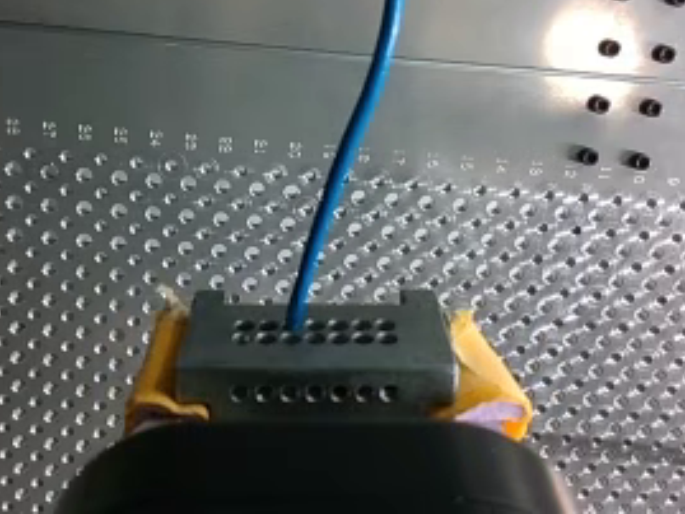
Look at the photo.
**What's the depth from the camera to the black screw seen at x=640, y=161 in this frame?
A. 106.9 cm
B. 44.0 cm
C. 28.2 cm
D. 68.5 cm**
B. 44.0 cm

